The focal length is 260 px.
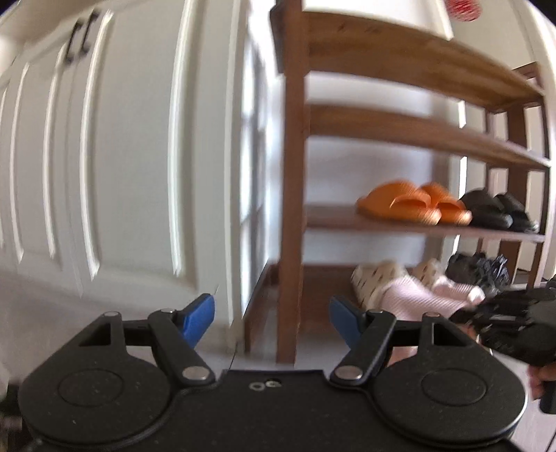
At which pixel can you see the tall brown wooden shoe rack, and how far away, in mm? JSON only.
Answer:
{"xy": [292, 209], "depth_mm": 381}

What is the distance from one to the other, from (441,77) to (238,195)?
0.577 meters

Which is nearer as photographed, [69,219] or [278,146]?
[69,219]

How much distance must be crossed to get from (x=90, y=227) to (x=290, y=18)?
54.4cm

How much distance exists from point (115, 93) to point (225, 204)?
1.034 feet

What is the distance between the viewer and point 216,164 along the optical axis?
38.3cm

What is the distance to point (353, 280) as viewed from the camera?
1.904ft

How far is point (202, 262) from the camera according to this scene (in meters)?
0.421

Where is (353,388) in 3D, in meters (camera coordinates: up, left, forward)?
(-0.039, -0.019, 0.056)

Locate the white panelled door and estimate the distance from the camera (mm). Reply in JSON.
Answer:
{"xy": [122, 156], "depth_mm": 387}

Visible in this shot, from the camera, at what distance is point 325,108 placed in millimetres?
349

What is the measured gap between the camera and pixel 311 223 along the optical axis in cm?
39.7

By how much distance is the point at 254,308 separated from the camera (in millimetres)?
533

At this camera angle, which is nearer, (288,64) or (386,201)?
(288,64)

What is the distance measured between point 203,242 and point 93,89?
0.401m

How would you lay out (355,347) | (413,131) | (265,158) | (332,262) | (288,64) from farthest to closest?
(332,262) > (265,158) > (413,131) > (288,64) > (355,347)

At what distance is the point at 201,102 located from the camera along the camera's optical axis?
36.1 centimetres

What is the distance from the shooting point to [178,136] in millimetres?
375

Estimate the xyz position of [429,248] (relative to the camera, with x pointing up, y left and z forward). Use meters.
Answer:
(-0.039, -0.508, 0.771)
